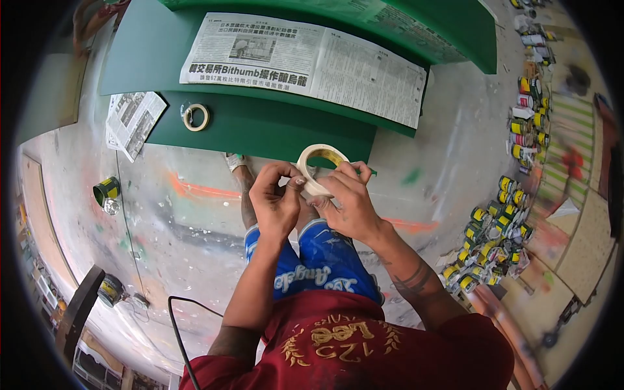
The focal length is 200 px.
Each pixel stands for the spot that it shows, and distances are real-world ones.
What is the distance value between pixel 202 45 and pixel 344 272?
27.70 inches

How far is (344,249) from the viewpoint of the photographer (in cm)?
58.9

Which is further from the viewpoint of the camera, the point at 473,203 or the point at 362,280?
the point at 473,203

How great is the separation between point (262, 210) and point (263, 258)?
88 millimetres

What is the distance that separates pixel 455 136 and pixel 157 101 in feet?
5.946

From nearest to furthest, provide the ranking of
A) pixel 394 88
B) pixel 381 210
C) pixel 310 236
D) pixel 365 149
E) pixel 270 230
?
pixel 270 230
pixel 394 88
pixel 310 236
pixel 365 149
pixel 381 210

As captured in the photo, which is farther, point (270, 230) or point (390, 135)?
point (390, 135)

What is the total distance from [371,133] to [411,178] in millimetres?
765

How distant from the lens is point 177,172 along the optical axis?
0.997 meters

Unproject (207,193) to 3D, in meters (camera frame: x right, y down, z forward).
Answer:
(-0.691, 0.010, 1.087)

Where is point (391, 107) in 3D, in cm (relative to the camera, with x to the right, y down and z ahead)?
(18.8, -22.5, 47.1)

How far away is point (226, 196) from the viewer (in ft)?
3.678

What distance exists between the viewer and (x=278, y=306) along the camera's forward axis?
1.401ft

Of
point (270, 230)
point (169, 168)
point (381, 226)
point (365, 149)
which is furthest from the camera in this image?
point (169, 168)

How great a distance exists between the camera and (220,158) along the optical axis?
1027mm

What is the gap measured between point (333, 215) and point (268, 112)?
48.5cm

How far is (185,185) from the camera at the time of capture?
1043 mm

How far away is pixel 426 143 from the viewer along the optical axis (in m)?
1.221

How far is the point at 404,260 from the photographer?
0.334m

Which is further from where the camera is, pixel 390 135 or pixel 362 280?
pixel 390 135

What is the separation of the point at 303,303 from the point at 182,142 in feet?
2.342

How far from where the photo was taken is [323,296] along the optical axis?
429 millimetres

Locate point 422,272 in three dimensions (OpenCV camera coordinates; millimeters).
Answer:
(208, 163, 345)
